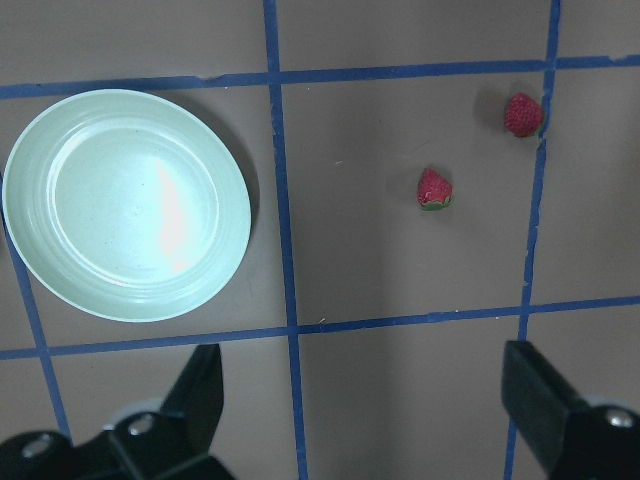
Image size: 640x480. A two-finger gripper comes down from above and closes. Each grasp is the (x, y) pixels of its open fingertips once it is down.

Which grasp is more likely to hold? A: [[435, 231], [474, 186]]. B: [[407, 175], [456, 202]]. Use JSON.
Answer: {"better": "B", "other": "misses"}

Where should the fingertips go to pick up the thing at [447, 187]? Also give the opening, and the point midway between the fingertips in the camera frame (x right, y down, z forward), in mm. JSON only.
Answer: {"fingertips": [[412, 215], [448, 167]], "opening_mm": 54, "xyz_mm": [93, -43, 426]}

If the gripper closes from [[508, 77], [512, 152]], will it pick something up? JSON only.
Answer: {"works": true}

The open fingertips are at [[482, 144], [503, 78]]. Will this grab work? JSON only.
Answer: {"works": false, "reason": "slips"}

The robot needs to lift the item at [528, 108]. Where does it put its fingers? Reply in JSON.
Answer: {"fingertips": [[507, 147], [523, 81]]}

